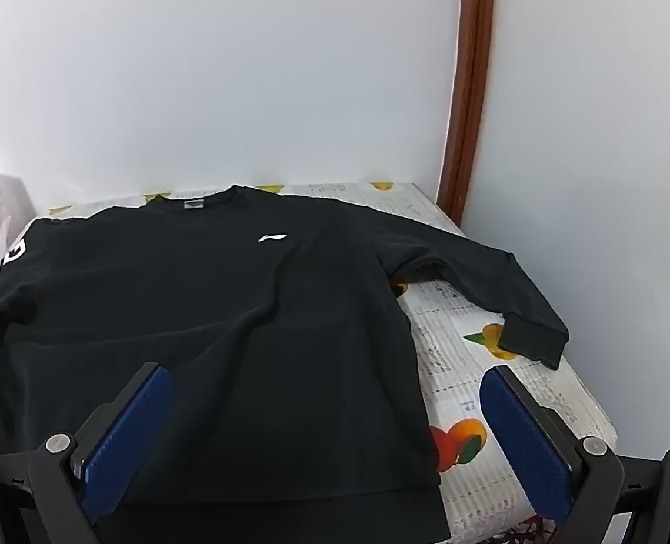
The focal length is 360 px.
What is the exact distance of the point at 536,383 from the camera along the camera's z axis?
378mm

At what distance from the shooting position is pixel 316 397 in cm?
33.4

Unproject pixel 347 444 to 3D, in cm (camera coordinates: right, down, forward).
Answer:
(1.2, 15.2, 29.4)

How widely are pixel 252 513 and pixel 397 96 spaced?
0.76 metres

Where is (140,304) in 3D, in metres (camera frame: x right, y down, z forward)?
(-0.252, 0.043, 0.422)

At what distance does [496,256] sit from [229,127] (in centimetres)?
55.8

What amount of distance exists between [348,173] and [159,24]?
515mm

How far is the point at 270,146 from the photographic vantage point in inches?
27.84

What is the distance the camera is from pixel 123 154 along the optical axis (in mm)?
630

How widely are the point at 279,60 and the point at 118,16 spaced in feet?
1.12

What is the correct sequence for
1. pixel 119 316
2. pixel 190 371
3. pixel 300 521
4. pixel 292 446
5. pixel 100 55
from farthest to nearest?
pixel 100 55
pixel 119 316
pixel 190 371
pixel 292 446
pixel 300 521

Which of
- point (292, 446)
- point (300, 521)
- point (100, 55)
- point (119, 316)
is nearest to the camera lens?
point (300, 521)

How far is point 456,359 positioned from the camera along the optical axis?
40.9 cm

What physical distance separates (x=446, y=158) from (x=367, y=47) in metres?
0.32

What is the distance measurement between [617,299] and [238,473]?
1.804 ft

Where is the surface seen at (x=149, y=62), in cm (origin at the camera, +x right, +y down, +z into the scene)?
(-35.3, -39.8, 53.9)

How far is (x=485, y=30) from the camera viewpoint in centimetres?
58.3

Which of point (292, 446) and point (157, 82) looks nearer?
point (292, 446)

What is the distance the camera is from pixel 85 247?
1.634 ft

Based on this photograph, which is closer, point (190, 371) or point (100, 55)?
point (190, 371)

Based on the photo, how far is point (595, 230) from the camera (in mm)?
461

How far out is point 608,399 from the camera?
0.44m

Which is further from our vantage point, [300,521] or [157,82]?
[157,82]
